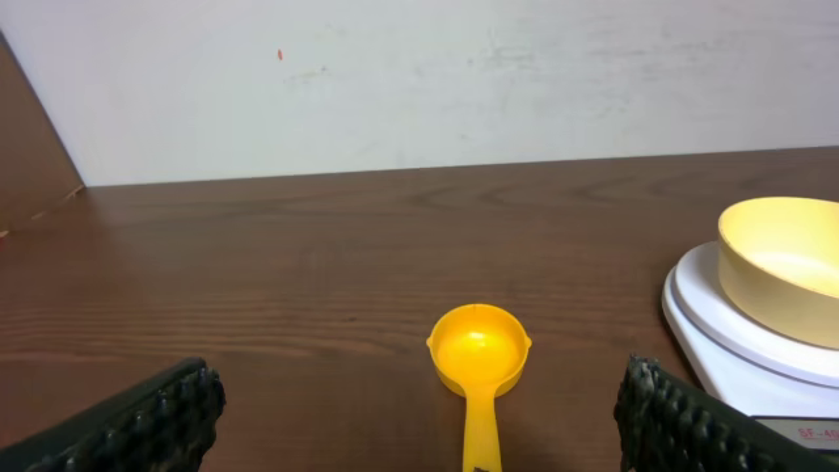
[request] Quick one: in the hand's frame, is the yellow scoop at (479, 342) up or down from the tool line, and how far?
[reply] The gripper's vertical error to the yellow scoop at (479, 342), expressed in its own frame, is 13.3 centimetres down.
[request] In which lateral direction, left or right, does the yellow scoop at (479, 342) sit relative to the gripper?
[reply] Aligning the TCP with the yellow scoop at (479, 342) requires a shift to the right.
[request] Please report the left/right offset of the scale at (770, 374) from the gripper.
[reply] The lateral move that lines the hand up with the scale is 20.9 centimetres right.
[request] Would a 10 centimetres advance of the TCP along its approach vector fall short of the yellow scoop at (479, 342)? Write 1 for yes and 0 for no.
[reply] 1
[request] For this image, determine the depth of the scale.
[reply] In this image, the depth of the scale is roughly 25.3 centimetres.
